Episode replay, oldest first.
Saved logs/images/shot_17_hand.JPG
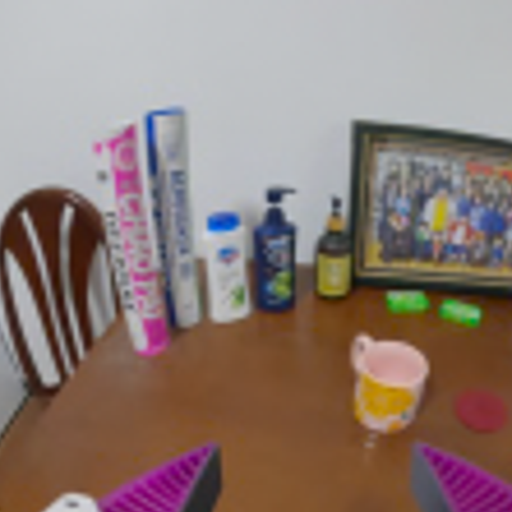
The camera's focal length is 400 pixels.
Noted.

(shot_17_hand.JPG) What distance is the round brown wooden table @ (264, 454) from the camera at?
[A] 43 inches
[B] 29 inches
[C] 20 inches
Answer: C
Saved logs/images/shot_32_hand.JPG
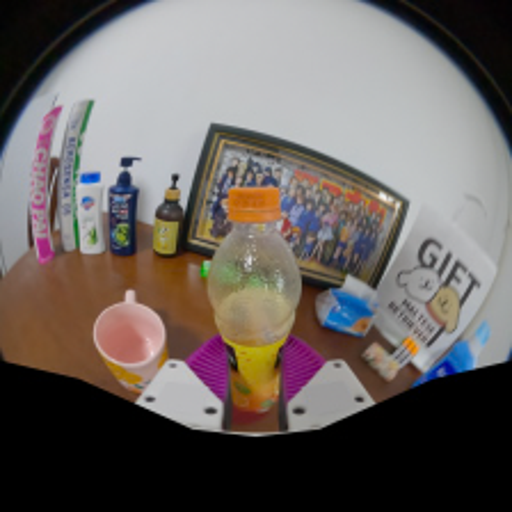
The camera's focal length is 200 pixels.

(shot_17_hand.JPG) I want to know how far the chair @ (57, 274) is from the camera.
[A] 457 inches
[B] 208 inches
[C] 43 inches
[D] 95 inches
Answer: C
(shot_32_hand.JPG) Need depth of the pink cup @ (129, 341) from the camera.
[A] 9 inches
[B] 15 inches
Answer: A
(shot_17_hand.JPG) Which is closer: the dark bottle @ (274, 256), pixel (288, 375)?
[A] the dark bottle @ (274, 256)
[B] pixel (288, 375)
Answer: B
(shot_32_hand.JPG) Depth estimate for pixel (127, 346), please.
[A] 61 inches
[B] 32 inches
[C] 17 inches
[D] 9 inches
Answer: D
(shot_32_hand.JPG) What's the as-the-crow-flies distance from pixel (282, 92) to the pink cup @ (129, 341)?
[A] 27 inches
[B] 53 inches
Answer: A
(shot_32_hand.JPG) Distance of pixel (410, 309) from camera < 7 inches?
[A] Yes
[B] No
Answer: B
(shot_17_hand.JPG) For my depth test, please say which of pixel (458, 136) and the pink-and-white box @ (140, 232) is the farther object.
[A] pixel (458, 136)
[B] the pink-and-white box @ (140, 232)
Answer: A
